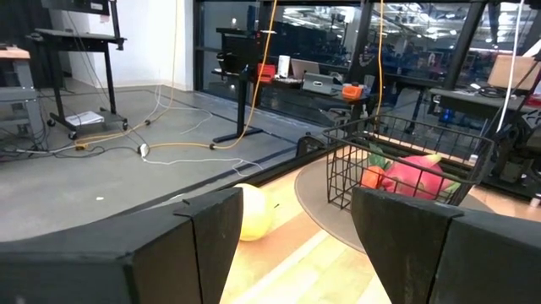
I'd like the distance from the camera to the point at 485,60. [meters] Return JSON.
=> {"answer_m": 3.04}
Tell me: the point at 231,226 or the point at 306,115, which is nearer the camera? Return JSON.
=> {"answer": "point at 231,226"}
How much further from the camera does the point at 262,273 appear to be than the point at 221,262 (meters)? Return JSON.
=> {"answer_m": 0.27}
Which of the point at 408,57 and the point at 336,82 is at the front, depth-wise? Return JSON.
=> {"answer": "point at 336,82"}
